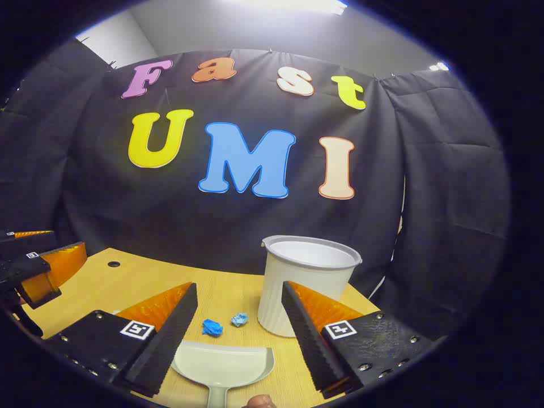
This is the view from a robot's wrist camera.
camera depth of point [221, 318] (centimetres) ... 36.4
